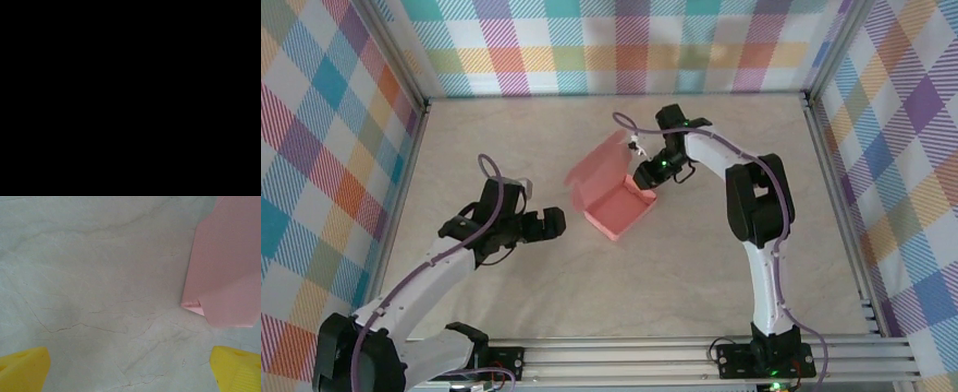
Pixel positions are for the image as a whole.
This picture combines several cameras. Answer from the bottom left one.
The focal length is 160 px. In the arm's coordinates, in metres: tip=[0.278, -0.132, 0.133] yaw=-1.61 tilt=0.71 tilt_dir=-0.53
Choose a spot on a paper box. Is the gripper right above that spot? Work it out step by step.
Paper box: pixel (224, 265)
Going straight down, the gripper lands at: (94, 337)
Error right in the picture ≈ 0.124 m
Error up in the picture ≈ 0.078 m
Picture right, in the arm's axes = (cos(yaw), sin(yaw)) = (cos(-1.61), sin(-1.61)) = (-0.039, -0.999)
Picture up, in the arm's axes = (-sin(yaw), cos(yaw)) = (0.999, -0.039)
Move = error right · picture right + error up · picture up = 0.124 · (-0.039, -0.999) + 0.078 · (0.999, -0.039) = (0.073, -0.127) m
Goal = tip + move = (0.278, -0.132) + (0.073, -0.127) = (0.351, -0.259) m
Length of the move = √(0.073² + (-0.127)²) = 0.146 m
Lined up (within 0.02 m)? 0.146 ≥ 0.02, so no
